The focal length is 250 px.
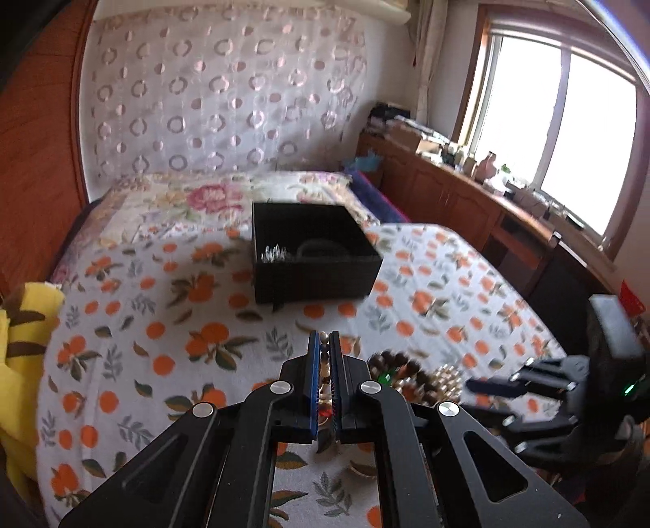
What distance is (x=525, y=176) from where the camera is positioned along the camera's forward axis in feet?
4.074

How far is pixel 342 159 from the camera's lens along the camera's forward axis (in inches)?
85.25

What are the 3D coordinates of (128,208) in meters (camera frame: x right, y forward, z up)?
(-0.819, 0.775, 0.283)

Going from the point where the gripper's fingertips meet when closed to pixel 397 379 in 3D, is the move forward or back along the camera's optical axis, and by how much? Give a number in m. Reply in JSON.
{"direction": "forward", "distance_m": 0.076}

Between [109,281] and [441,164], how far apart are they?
73.87 inches

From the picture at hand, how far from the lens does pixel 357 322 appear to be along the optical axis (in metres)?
0.255

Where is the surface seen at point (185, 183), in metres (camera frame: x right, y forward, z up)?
(-0.717, 1.084, 0.481)

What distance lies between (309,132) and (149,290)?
2072 mm

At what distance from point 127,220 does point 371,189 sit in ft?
3.980

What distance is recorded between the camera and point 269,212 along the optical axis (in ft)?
1.019

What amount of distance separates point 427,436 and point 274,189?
121.0cm

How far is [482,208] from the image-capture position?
1181mm

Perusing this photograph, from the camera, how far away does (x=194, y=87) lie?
126.7cm

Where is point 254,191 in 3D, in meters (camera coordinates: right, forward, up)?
(-0.327, 1.096, 0.397)

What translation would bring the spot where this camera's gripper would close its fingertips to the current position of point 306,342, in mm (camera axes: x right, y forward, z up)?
(-17, 94, -27)

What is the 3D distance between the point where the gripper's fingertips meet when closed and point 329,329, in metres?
0.113

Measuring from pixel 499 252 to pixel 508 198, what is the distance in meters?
0.367

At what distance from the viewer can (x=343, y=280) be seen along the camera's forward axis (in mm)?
255

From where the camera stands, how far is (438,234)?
46.0 centimetres

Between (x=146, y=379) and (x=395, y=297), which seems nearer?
(x=146, y=379)

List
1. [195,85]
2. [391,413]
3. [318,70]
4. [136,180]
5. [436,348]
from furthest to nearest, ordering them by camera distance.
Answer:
[318,70] > [195,85] > [136,180] > [436,348] > [391,413]

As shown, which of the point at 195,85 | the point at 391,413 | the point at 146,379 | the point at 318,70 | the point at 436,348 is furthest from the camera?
the point at 318,70

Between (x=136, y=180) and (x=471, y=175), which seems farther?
(x=471, y=175)

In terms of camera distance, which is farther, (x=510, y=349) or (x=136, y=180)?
(x=136, y=180)

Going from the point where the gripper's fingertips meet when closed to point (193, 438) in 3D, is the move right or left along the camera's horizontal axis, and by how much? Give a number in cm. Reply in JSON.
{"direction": "left", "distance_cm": 3.6}

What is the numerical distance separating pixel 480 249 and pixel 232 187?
138.5 cm

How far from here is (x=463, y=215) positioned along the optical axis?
131.5cm
